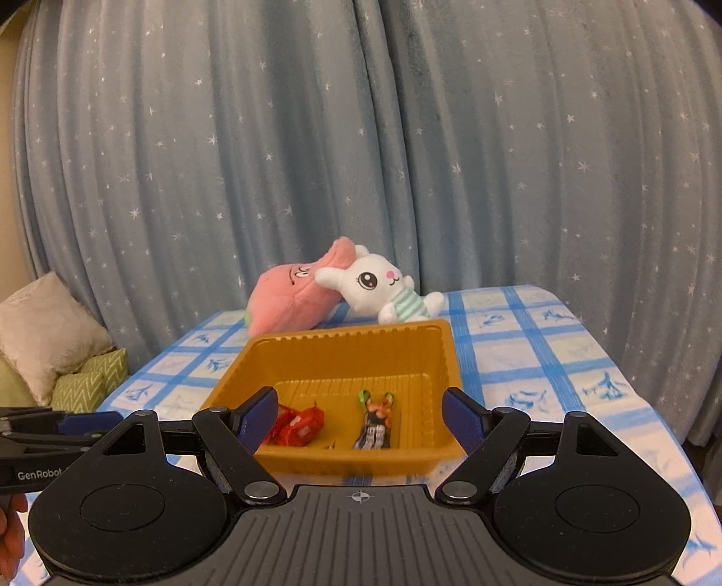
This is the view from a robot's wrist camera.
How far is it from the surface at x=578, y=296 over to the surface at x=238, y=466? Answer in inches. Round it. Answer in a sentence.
A string stretched from the surface at x=578, y=296 to the surface at x=238, y=466 would measure 33 inches.
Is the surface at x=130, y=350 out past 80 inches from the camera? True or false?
false
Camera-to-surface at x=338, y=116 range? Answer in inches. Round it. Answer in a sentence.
The depth of the surface at x=338, y=116 is 23 inches.
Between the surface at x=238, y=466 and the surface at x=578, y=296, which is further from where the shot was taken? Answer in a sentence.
Between the surface at x=578, y=296 and the surface at x=238, y=466, the one lying at greater depth is the surface at x=578, y=296.
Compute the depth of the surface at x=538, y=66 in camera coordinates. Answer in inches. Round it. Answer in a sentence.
The surface at x=538, y=66 appears at a camera distance of 20 inches.
